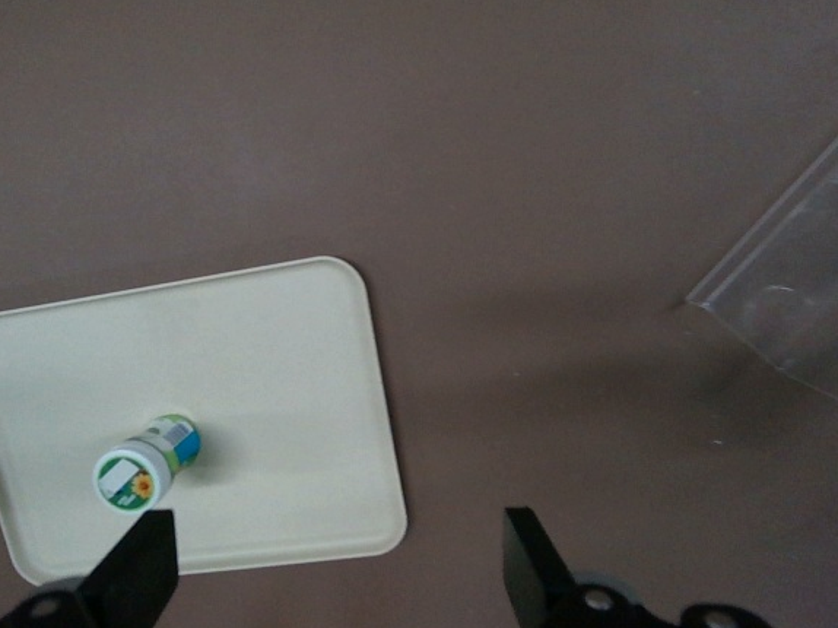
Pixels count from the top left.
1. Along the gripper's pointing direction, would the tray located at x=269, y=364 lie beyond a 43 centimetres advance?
No
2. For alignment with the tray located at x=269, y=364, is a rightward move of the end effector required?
No
